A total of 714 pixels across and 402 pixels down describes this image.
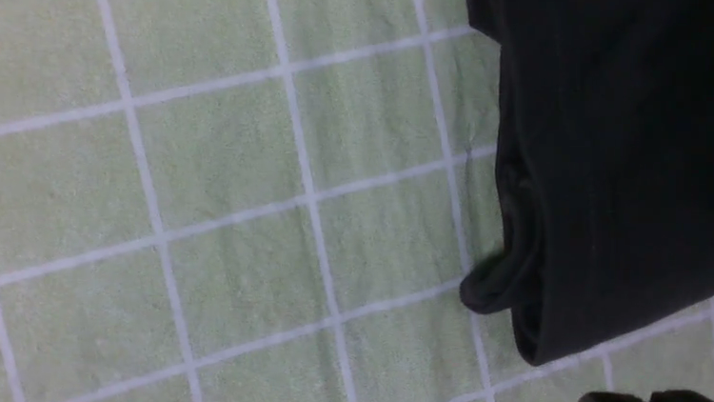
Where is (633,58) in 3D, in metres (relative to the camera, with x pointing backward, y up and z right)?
(-0.292, 0.047, 0.091)

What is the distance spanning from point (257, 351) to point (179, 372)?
24 mm

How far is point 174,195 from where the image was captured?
0.24 meters

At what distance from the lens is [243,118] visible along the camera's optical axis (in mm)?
251

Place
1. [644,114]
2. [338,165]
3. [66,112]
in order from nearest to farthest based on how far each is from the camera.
[66,112]
[338,165]
[644,114]

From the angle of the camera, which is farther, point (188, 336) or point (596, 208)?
point (596, 208)

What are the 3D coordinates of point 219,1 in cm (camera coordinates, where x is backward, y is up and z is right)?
(-24.6, 5.7, -3.9)

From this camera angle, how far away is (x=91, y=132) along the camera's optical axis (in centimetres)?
23.5

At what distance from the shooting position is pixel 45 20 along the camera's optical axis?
9.00 inches

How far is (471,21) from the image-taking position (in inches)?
10.59

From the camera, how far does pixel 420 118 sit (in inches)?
10.68

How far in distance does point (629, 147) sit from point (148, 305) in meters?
0.17

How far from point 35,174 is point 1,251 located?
23mm

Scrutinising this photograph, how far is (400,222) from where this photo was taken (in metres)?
0.27

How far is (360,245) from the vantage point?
269 mm

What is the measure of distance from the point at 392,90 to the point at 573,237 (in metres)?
0.08

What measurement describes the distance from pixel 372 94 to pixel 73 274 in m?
0.10

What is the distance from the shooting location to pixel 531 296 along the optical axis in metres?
0.29

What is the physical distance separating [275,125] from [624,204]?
12.2cm

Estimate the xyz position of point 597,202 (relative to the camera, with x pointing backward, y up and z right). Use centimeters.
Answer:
(-28.9, -0.1, 7.9)

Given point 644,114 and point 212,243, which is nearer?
point 212,243

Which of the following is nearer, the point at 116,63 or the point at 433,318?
the point at 116,63

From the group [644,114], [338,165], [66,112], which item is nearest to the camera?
[66,112]
